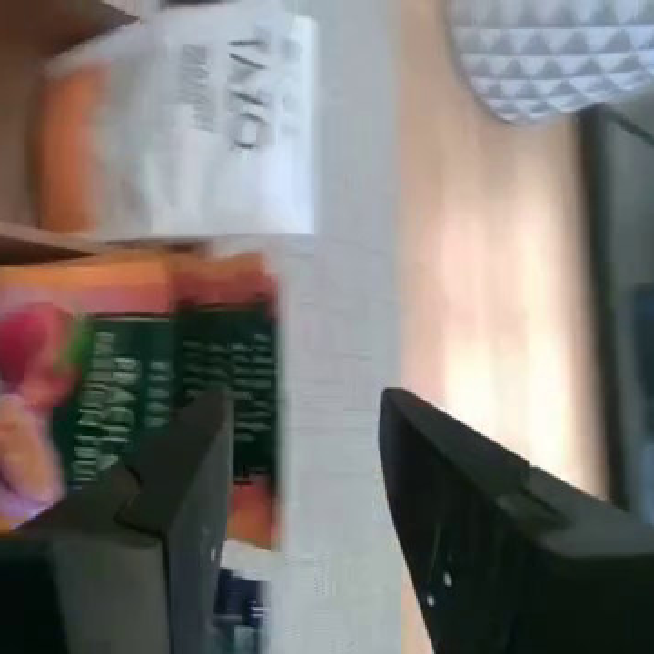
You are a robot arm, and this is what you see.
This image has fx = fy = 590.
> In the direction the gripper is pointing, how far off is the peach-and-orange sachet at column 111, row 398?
Looks like 2.8 cm.
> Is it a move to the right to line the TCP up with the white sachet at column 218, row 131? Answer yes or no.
no
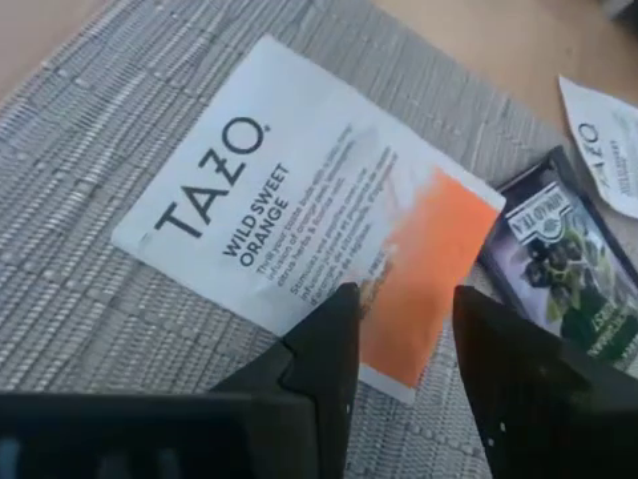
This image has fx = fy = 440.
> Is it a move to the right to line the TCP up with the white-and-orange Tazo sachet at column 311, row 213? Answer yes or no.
no
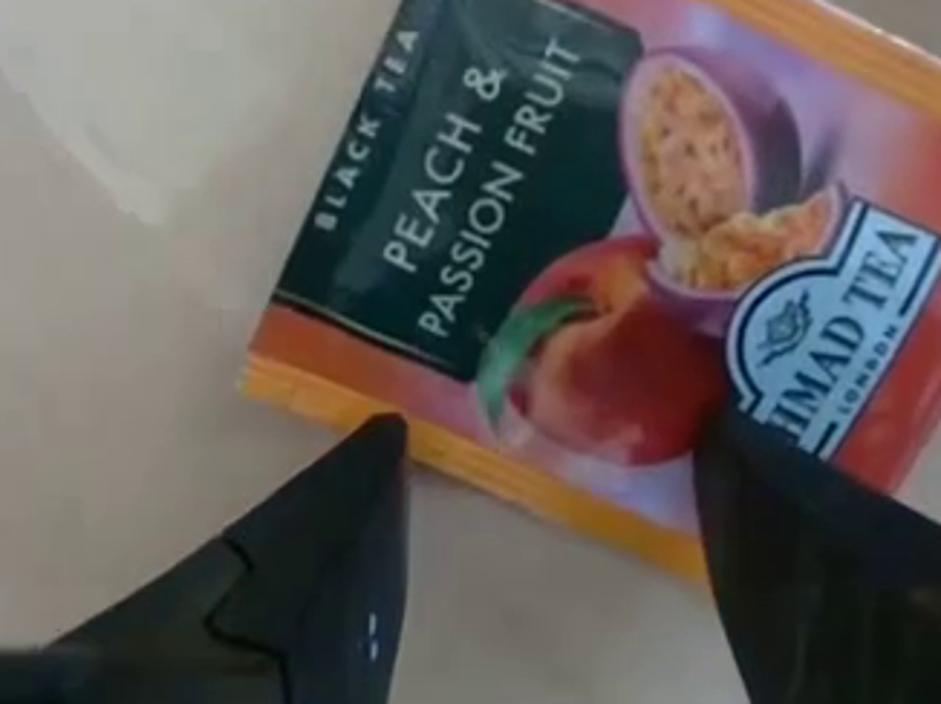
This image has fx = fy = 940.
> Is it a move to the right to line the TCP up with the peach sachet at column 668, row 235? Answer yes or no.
yes
